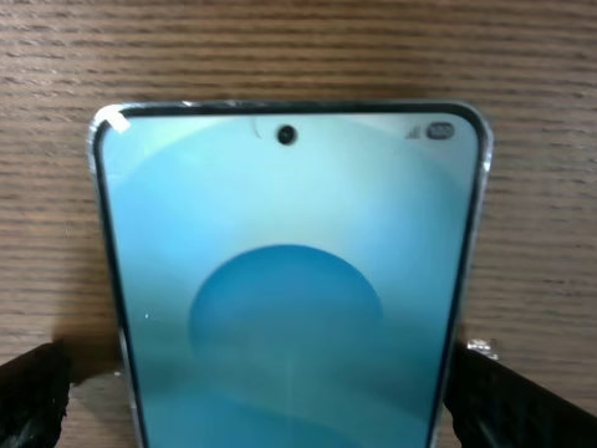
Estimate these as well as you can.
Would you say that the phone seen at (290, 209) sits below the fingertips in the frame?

No.

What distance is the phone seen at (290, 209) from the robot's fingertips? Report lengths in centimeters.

4.2 cm away.

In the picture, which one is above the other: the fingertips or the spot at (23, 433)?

The fingertips appear above the spot at (23, 433) in the picture.

